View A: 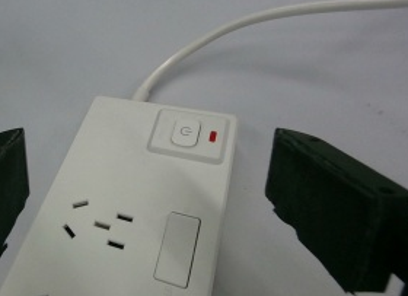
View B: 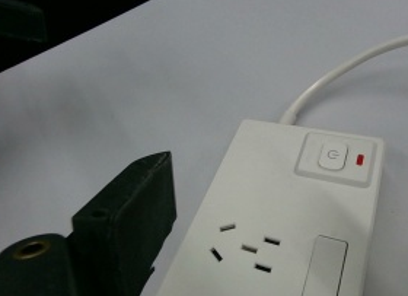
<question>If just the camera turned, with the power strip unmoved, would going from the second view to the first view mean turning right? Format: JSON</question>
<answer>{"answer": "yes"}</answer>
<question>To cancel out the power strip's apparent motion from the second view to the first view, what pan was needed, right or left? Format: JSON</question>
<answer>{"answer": "left"}</answer>
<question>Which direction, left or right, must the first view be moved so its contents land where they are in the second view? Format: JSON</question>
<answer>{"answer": "right"}</answer>
